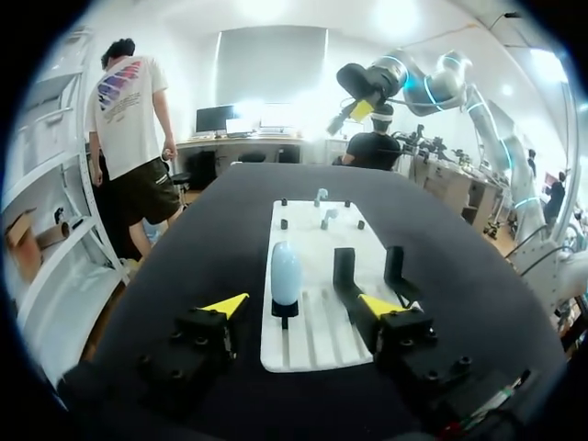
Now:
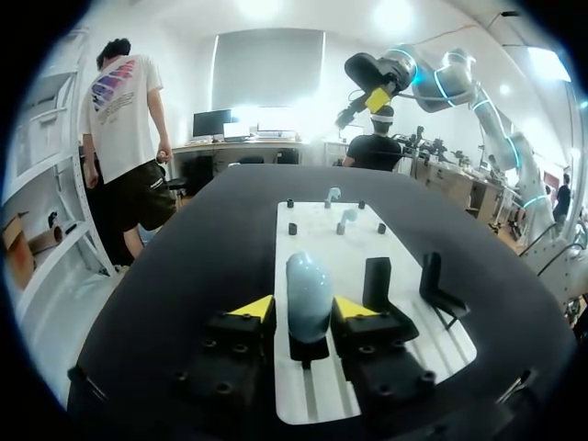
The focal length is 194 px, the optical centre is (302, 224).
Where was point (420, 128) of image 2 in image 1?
[420, 126]
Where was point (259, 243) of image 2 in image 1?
[256, 236]
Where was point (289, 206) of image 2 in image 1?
[283, 204]
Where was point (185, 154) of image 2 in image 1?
[188, 150]
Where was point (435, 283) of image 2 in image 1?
[398, 272]
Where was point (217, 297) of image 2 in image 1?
[221, 277]
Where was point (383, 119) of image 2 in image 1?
[382, 118]
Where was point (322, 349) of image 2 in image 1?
[293, 311]
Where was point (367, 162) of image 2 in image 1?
[365, 159]
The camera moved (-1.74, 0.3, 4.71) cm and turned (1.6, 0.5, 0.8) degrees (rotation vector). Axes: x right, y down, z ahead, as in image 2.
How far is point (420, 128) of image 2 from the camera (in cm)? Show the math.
Match in image 1: (420, 126)
Lens distortion: too large to triangulate
Depth ≈ 165.9 cm
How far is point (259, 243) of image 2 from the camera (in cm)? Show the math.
Match in image 1: (256, 236)
Lens distortion: small
Corrected for the turn = (256, 236) rotated by (-1.6, -0.5, -0.8) degrees = (254, 242)
Shift in x = 254 - 259 = -5 px, too small to triangulate
Depth ≈ 22.4 cm
